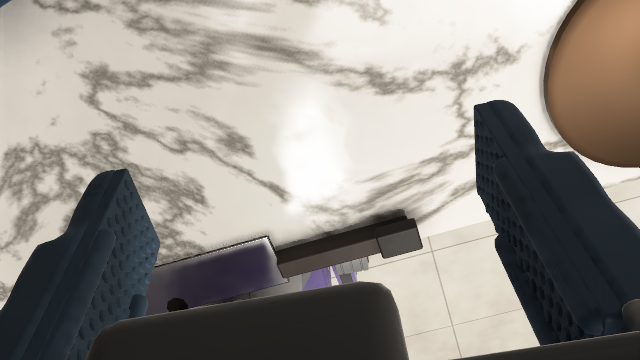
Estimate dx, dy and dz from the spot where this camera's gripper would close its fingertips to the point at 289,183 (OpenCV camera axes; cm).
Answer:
(-1.7, 0.3, 22.9)

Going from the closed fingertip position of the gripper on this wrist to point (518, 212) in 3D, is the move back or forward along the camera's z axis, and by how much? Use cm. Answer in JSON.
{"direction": "back", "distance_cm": 4.7}

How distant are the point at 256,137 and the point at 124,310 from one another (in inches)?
9.36

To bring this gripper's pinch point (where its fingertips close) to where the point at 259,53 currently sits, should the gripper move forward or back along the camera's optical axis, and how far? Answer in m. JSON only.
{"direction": "forward", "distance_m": 0.177}

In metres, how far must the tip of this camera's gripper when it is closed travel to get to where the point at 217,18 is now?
0.197

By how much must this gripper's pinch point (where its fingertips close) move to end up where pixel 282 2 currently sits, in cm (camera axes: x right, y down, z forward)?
(-1.8, -10.1, 16.1)

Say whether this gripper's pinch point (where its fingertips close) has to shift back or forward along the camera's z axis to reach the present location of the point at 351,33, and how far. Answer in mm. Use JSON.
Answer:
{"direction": "forward", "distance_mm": 172}

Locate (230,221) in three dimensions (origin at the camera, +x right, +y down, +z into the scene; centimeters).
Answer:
(-6.5, 3.0, 40.3)

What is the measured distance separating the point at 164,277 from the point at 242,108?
155 millimetres

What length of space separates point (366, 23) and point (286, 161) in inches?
4.17

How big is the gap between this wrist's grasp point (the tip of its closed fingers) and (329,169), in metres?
0.224

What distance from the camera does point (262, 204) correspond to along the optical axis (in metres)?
0.396

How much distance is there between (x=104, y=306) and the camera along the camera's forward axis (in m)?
0.127

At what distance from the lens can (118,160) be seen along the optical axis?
37.2 cm

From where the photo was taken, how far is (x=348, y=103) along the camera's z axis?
35.5 cm

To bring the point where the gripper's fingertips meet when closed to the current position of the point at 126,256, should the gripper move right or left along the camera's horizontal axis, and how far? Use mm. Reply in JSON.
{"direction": "left", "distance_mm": 46}

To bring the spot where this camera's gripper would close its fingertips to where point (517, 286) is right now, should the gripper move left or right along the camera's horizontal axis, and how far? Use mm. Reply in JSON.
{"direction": "right", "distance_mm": 48}

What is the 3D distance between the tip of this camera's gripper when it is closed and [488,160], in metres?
0.050

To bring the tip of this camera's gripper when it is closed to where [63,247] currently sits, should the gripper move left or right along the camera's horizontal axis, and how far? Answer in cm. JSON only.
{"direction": "left", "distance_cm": 5.4}

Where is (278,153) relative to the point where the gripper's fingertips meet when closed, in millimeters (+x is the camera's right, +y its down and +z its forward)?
(-24, -17, 215)
